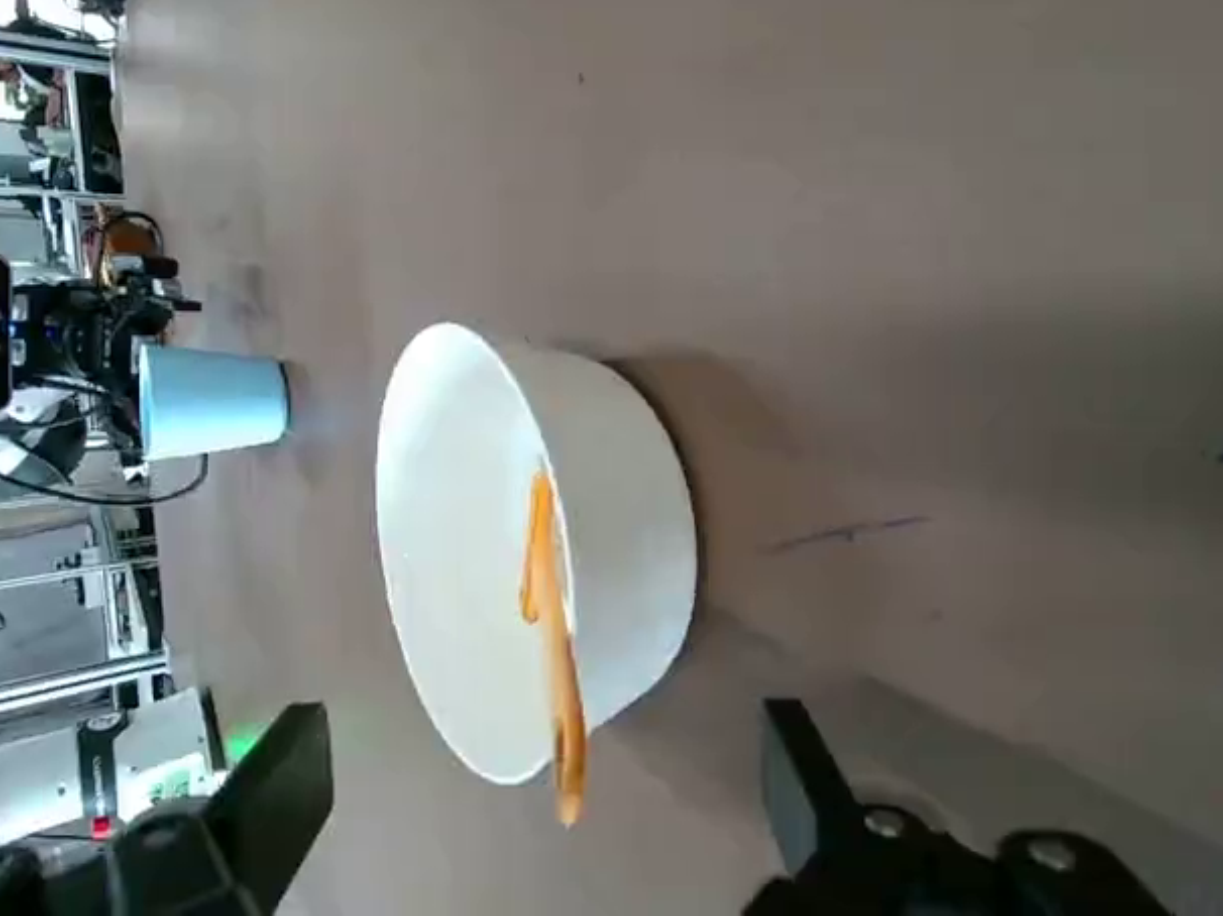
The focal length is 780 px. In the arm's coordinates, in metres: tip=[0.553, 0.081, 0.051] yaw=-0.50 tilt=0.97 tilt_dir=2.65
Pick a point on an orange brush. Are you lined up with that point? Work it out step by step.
Orange brush: at (558, 654)
Where the gripper would land if it went straight down: (742, 648)
Gap right in the picture ~ 0.004 m
Gap up in the picture ~ 0.012 m
Picture right, in the arm's axes = (cos(yaw), sin(yaw)) = (cos(-0.50), sin(-0.50)) = (0.878, -0.479)
Picture up, in the arm's axes = (-sin(yaw), cos(yaw)) = (0.479, 0.878)
Move = gap right * picture right + gap up * picture up = 0.004 * (0.878, -0.479) + 0.012 * (0.479, 0.878) = (0.009, 0.009) m
Goal = tip + move = (0.553, 0.081) + (0.009, 0.009) = (0.562, 0.090) m
Distance to move = sqrt(0.009**2 + 0.009**2) = 0.013 m
Lined up (within 0.02 m)? 0.013 < 0.02, so yes
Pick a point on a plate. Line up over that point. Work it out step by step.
Plate: at (644, 531)
Where the gripper would land if it went straight down: (742, 648)
Gap right in the picture ~ -0.007 m
Gap up in the picture ~ 0.030 m
Picture right, in the arm's axes = (cos(yaw), sin(yaw)) = (cos(-0.50), sin(-0.50)) = (0.878, -0.479)
Picture up, in the arm's axes = (-sin(yaw), cos(yaw)) = (0.479, 0.878)
Move = gap right * picture right + gap up * picture up = -0.007 * (0.878, -0.479) + 0.030 * (0.479, 0.878) = (0.008, 0.030) m
Goal = tip + move = (0.553, 0.081) + (0.008, 0.030) = (0.561, 0.111) m
Distance to move = sqrt(0.008**2 + 0.030**2) = 0.031 m
Lined up before the move (within 0.02 m)? 0.031 >= 0.02, so no
